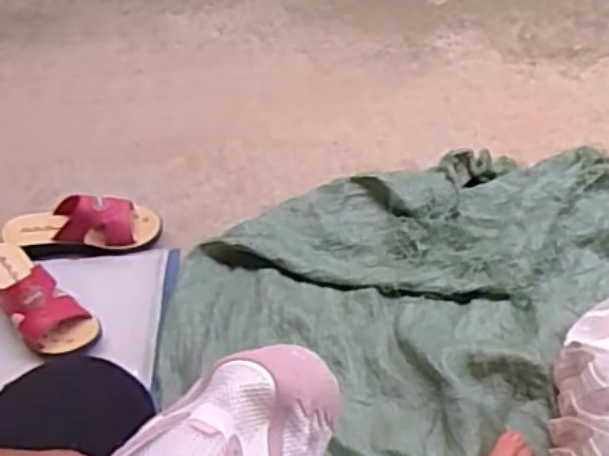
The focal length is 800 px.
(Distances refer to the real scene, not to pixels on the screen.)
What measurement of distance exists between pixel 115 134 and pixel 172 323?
1.390 feet

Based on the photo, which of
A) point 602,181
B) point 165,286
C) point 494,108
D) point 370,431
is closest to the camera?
point 370,431

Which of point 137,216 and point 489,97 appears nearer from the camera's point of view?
point 137,216

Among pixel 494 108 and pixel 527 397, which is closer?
pixel 527 397

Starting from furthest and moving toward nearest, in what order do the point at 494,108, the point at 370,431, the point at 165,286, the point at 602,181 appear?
the point at 494,108 > the point at 602,181 > the point at 165,286 > the point at 370,431

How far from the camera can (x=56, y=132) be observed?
4.373ft

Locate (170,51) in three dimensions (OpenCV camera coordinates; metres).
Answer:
(-0.252, -0.332, 1.490)

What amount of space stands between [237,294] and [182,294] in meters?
0.074

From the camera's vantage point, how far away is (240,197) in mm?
1241

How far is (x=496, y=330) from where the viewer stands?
41.16 inches

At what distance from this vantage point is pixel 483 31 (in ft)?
4.973

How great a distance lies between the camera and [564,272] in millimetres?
1108

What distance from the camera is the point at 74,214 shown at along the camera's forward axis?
3.685ft

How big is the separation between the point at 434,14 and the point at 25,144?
31.87 inches

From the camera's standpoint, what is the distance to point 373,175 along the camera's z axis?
46.83 inches

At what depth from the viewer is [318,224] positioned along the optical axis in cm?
115.9

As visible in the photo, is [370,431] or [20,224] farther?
[20,224]

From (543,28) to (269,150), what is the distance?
0.619 metres

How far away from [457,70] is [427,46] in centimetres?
8.1

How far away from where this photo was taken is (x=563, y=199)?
114.4cm

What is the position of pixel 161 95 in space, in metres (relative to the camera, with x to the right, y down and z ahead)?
(-0.251, -0.232, 1.395)

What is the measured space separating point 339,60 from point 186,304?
24.47 inches

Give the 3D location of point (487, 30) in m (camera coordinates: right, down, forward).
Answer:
(0.348, -0.376, 1.522)
